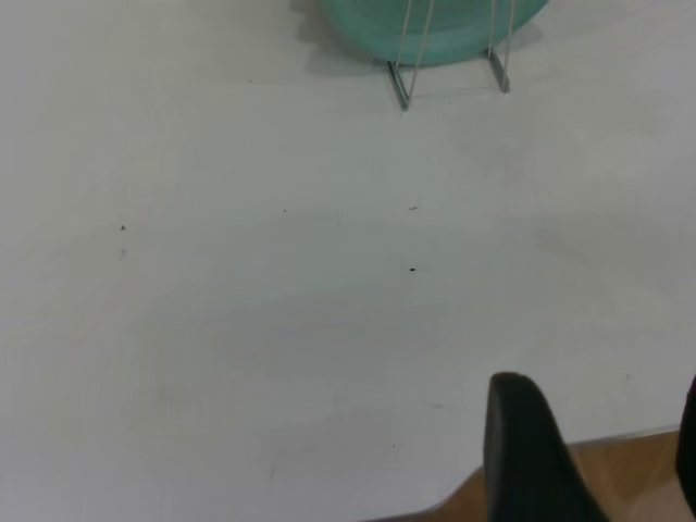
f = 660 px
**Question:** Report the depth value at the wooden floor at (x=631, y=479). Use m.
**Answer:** 0.405

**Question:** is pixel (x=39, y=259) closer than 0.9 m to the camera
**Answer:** Yes.

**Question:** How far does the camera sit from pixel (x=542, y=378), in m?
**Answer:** 0.435

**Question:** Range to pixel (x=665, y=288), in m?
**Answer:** 0.460

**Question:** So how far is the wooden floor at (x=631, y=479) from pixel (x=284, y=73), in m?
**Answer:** 0.395

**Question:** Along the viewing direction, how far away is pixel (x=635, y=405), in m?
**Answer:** 0.426

